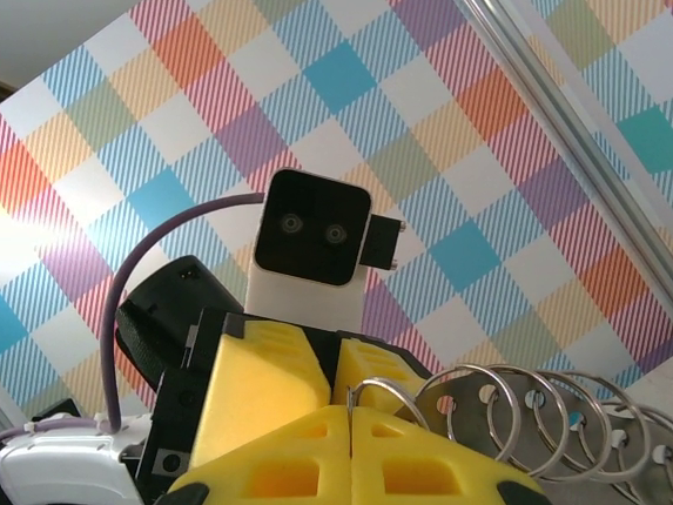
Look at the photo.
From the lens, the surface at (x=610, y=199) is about seven hundred seventeen millimetres away.
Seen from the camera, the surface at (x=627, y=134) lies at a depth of six hundred thirty millimetres.
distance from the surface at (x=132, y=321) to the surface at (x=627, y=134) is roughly six hundred seventy-two millimetres
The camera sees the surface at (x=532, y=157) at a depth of seven hundred thirty-eight millimetres.
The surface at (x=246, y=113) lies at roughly seven hundred forty-five millimetres from the camera.
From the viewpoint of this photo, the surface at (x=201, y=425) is one hundred ten millimetres away.
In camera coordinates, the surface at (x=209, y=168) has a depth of seven hundred forty-eight millimetres.
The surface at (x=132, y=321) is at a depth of two hundred forty-three millimetres.
